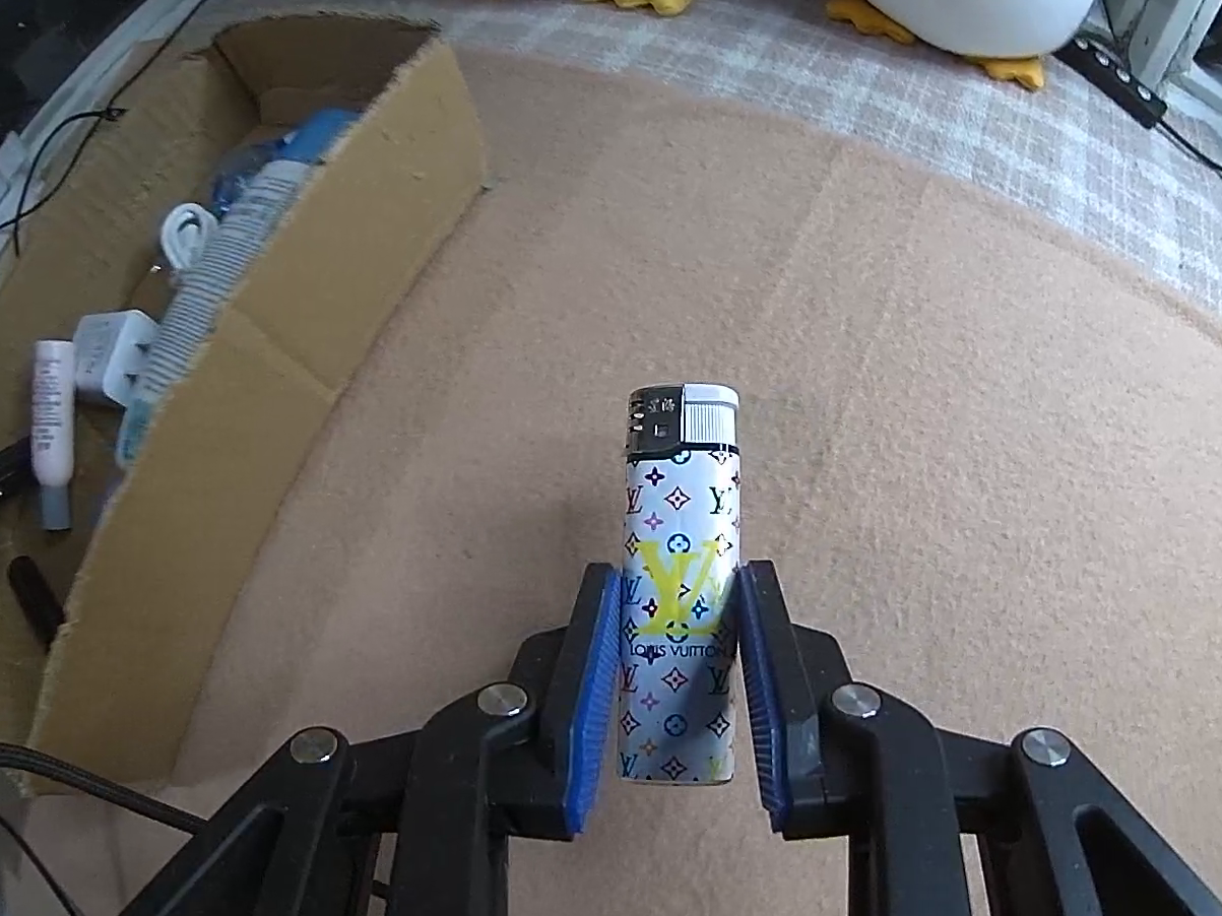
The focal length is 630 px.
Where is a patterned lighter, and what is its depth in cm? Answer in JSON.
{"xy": [683, 472], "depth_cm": 11.8}
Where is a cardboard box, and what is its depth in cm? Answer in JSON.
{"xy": [157, 577], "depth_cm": 11.5}
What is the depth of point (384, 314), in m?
0.178
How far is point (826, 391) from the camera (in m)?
0.171
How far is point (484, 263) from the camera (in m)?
0.193
